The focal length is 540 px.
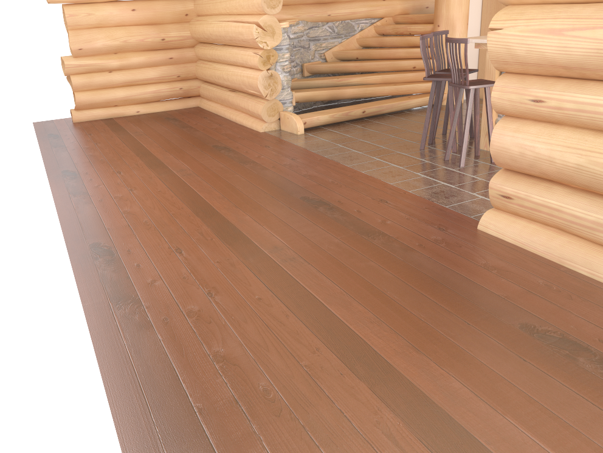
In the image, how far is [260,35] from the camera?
7.51m

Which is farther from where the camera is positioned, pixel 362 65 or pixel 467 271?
pixel 362 65

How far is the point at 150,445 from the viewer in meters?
2.32

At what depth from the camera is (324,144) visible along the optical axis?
7111 mm

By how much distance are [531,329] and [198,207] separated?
10.4 ft

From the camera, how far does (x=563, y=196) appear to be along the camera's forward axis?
364cm

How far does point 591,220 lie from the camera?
346 centimetres

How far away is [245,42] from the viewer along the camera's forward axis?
791cm

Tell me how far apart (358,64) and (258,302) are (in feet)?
22.1

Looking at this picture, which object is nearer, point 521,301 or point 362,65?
point 521,301

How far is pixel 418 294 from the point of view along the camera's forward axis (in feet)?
11.1

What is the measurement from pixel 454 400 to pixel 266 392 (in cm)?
88

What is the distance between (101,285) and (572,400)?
9.61ft

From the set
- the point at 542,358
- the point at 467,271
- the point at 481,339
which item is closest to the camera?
the point at 542,358

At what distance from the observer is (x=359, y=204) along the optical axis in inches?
195

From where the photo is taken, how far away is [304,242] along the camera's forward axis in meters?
4.22

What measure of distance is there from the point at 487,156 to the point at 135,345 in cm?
460

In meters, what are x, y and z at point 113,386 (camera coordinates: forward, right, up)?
(2.70, -0.94, -0.80)

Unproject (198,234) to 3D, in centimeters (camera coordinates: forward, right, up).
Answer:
(448, -86, -7)

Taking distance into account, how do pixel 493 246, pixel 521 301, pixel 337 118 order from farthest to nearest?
pixel 337 118 → pixel 493 246 → pixel 521 301

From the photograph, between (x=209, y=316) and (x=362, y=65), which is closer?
(x=209, y=316)

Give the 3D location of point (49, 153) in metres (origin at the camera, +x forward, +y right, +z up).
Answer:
(7.55, -3.54, 1.03)

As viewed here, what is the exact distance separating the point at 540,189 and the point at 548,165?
0.73 ft
